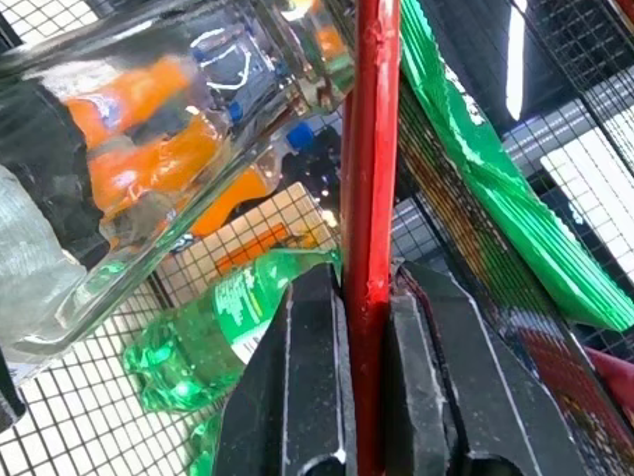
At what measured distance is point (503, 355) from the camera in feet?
0.232

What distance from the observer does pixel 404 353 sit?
0.228 ft

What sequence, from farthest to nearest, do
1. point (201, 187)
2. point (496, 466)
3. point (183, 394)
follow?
point (183, 394) > point (201, 187) > point (496, 466)

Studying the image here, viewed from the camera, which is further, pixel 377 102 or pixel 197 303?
pixel 197 303

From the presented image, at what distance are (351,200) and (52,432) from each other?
0.701 feet

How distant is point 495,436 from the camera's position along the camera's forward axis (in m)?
0.061

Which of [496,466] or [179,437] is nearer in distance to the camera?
[496,466]

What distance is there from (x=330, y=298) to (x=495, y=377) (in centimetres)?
2.5

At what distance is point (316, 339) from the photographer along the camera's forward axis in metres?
0.073

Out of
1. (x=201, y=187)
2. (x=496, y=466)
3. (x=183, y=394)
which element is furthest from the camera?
(x=183, y=394)

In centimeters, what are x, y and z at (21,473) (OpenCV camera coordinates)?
(-11.2, 8.9, 20.4)

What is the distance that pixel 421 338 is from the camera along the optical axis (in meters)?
0.072

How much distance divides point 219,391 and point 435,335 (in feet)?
0.844

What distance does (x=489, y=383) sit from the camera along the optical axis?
67 mm

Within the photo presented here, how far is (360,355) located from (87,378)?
0.235 m

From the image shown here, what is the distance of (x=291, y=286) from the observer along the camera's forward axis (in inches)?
3.36

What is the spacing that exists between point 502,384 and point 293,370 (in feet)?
0.083

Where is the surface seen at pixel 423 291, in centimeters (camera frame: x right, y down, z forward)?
(1.5, 0.8, 8.0)

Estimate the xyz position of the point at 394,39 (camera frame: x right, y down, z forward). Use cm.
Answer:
(1.0, -2.6, 7.1)

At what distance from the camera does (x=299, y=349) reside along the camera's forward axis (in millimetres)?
71

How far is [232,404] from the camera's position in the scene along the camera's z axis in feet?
0.223

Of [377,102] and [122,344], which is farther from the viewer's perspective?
[122,344]

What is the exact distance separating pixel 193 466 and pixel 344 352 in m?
0.280
